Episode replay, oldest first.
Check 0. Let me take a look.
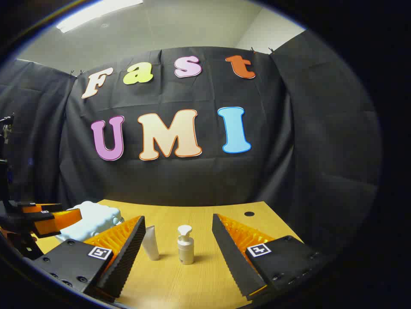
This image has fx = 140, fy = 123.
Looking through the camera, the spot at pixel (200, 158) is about 78 cm away.
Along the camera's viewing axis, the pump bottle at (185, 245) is 28 cm out.
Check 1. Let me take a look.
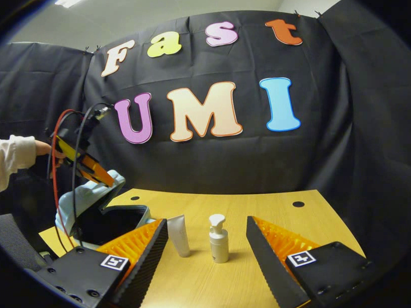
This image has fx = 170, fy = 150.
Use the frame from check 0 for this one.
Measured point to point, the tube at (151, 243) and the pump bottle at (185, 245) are 11 cm apart.
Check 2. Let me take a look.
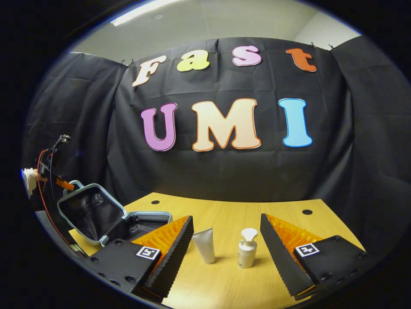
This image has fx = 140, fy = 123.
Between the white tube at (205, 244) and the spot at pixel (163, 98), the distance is 95 cm.
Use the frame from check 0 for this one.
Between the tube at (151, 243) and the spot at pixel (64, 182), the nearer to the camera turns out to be the tube at (151, 243).
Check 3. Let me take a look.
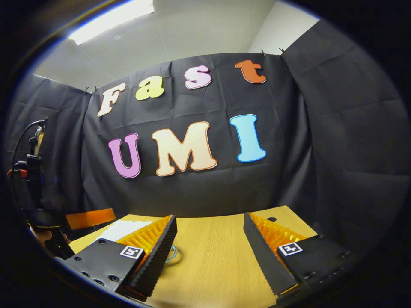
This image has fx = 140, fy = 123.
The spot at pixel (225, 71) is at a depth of 88 cm.
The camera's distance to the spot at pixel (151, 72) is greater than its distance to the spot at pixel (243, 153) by 25 cm.
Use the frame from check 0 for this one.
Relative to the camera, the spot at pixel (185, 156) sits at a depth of 77 cm.
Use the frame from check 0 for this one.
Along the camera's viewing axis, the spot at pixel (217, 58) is 86 cm out.
